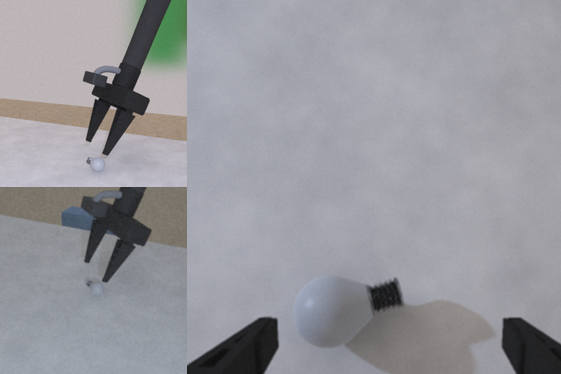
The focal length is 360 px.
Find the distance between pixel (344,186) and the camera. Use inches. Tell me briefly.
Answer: The depth is 7.3 inches.
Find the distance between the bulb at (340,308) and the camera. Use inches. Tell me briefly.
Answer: The depth is 5.5 inches.
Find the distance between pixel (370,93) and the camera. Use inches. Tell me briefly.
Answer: The depth is 7.9 inches.
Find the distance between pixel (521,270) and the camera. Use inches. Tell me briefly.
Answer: The depth is 6.8 inches.
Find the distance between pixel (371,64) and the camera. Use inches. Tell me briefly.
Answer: The depth is 8.1 inches.
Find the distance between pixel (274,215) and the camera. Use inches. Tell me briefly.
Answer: The depth is 7.1 inches.
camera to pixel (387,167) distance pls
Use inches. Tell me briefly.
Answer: It's about 7.4 inches away.
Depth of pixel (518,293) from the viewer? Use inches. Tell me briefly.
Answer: I'd estimate 6.7 inches.
